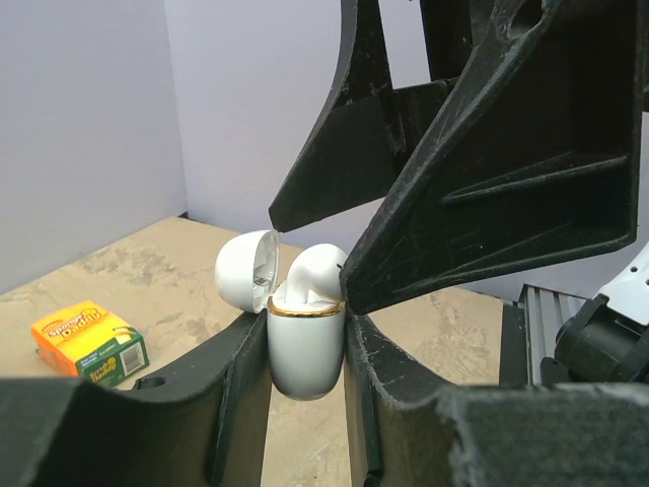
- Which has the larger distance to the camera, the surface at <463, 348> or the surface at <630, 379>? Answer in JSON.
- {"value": "surface at <463, 348>"}
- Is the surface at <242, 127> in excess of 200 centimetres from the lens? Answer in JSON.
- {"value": false}
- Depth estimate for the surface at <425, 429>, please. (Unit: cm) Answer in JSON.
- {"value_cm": 3.7}
